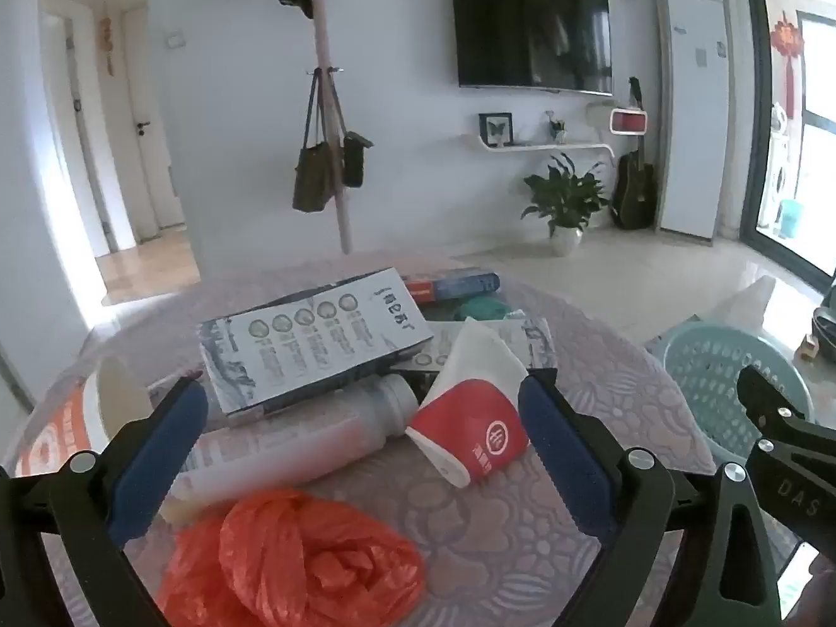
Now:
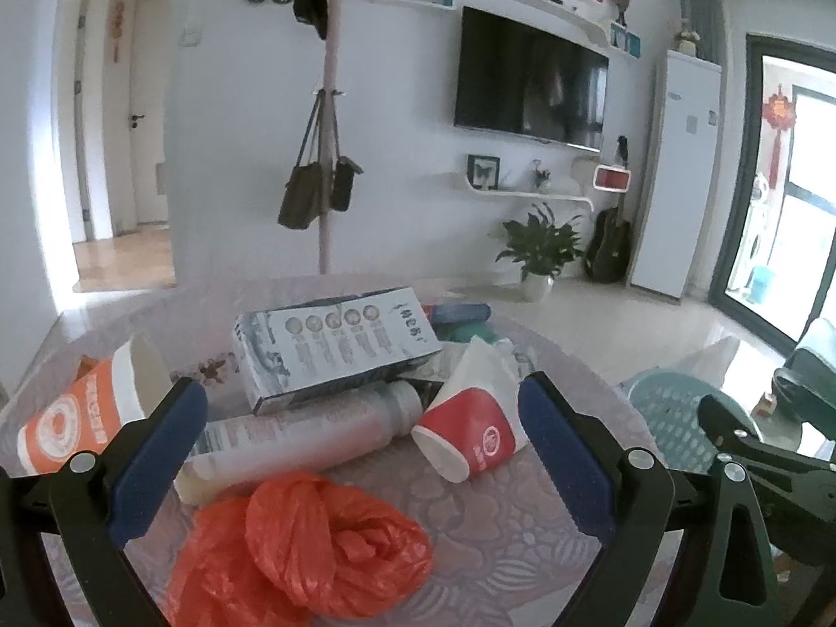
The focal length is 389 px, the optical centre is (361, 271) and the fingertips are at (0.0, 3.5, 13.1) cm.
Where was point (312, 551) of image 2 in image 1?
[283, 578]
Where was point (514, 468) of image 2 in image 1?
[529, 464]
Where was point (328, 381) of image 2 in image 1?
[302, 386]
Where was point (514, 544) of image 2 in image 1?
[525, 555]
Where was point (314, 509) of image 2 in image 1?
[285, 533]
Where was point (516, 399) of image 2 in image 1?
[517, 394]
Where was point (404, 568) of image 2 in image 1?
[385, 596]
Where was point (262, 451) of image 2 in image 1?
[237, 468]
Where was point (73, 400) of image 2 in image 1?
[54, 429]
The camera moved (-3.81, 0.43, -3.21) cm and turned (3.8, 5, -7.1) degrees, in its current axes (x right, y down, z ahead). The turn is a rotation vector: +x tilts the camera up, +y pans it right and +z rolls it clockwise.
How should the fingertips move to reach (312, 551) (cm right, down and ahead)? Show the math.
Match in image 1: (283, 578)
Lens distortion: too large to triangulate
Depth ~ 14.5 cm
Right of the camera ~ -2.3 cm
Down from the camera ~ 13.0 cm
Offset = (right, down, depth) - fingertips = (-2.3, 13.0, 14.5) - (0.0, 3.5, 13.1) = (-2.3, 9.5, 1.4) cm
Between the fingers? no
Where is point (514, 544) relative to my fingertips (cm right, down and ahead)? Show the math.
Match in image 1: (525, 555)
Lens distortion: too large to triangulate
Depth ~ 17.9 cm
Right of the camera ~ 9.3 cm
Down from the camera ~ 16.5 cm
Offset = (right, down, depth) - fingertips = (9.3, 16.5, 17.9) - (0.0, 3.5, 13.1) = (9.3, 13.0, 4.8) cm
Between the fingers? no
